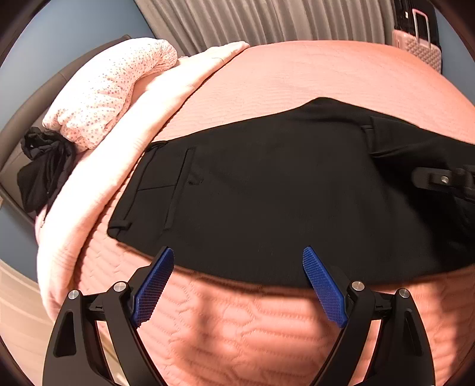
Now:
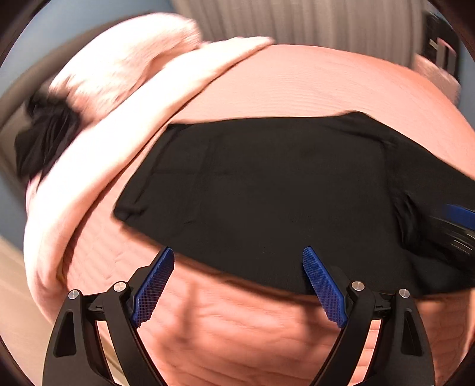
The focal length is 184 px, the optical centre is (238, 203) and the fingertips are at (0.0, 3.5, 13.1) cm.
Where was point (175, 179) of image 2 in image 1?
[155, 193]
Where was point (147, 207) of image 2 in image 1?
[132, 221]
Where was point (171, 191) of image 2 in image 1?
[152, 204]
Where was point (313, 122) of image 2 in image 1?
[280, 117]
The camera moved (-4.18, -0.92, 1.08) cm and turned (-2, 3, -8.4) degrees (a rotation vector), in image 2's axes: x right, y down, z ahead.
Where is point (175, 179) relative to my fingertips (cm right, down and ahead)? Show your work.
In image 1: (155, 193)
Lens distortion: too large to triangulate
Depth by eye ≈ 20.9 cm
Right of the camera ≈ -7.5 cm
Down from the camera ≈ -2.8 cm
Offset = (right, down, depth) − fingertips = (-7.5, -2.8, 20.9) − (0.0, 3.5, 13.1) = (-7.5, -6.3, 7.8) cm
Between the fingers? no
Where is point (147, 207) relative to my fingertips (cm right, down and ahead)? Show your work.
In image 1: (132, 221)
Lens distortion: too large to triangulate
Depth by eye ≈ 19.1 cm
Right of the camera ≈ -10.4 cm
Down from the camera ≈ 0.4 cm
Offset = (right, down, depth) − fingertips = (-10.4, 0.4, 19.1) − (0.0, 3.5, 13.1) = (-10.4, -3.1, 6.0) cm
Between the fingers? no
